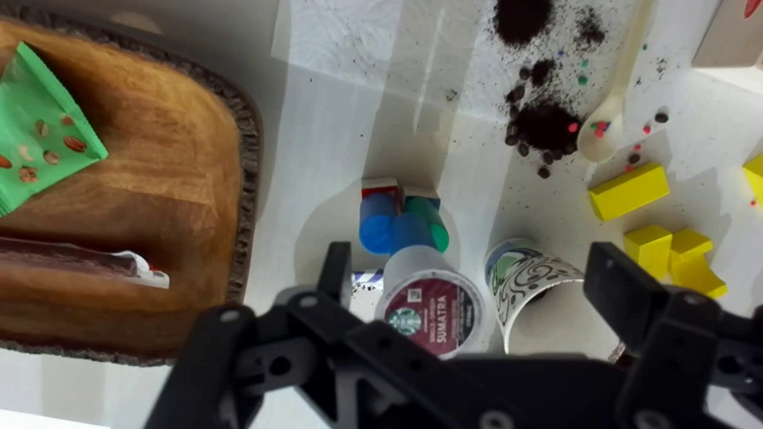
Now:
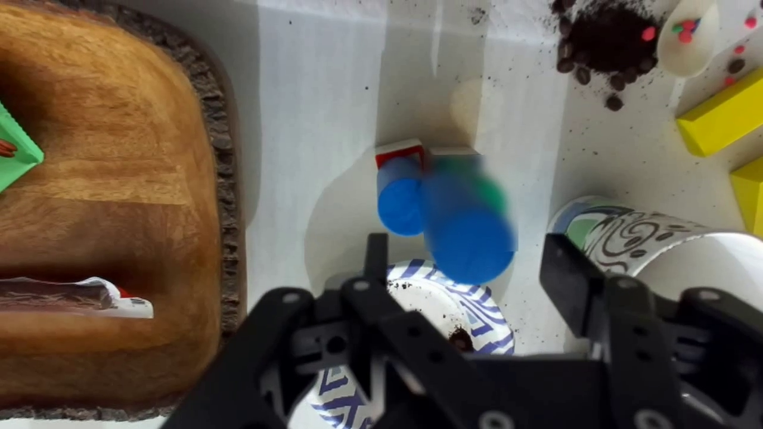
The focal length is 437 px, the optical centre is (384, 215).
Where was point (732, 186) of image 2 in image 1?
[624, 245]
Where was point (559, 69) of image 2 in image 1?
[506, 142]
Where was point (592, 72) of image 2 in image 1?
[531, 148]
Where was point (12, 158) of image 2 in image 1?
[82, 153]
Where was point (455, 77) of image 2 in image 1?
[429, 137]
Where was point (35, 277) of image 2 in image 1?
[76, 245]
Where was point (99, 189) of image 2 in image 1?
[142, 184]
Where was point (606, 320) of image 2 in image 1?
on the gripper
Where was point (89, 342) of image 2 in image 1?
[111, 302]
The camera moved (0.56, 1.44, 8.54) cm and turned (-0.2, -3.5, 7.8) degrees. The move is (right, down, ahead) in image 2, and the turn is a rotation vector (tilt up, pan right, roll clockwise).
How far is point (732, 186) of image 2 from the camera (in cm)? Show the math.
In image 1: (624, 245)
Lens distortion: small
With the camera's turn undone = (624, 245) rotated by (0.2, 3.5, -7.8) degrees = (662, 209)
Disparity in x = 662 - 732 = -70 px
Pixels from centre = 662 - 384 = 278 px
Depth = (focal length * move right - pixels from centre * move ahead) / disparity = (437 * 0.56 - 278 * 8.54) / (-70) = (244.72 - 2374.12) / (-70) = -2129.4 / (-70) = 30.4 cm
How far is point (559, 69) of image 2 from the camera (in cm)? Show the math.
In image 1: (506, 142)
Lens distortion: small
With the camera's turn undone = (506, 142) rotated by (0.2, 3.5, -7.8) degrees = (524, 121)
Disparity in y = 121 - 69 = 52 px
Pixels from centre = 121 - 215 = -94 px
Depth = (focal length * move down - pixels from centre * move ahead) / disparity = (437 * 1.44 - (-94) * 8.54) / 52 = (629.28 - (-802.76)) / 52 = 1432.04 / 52 = 27.5 cm
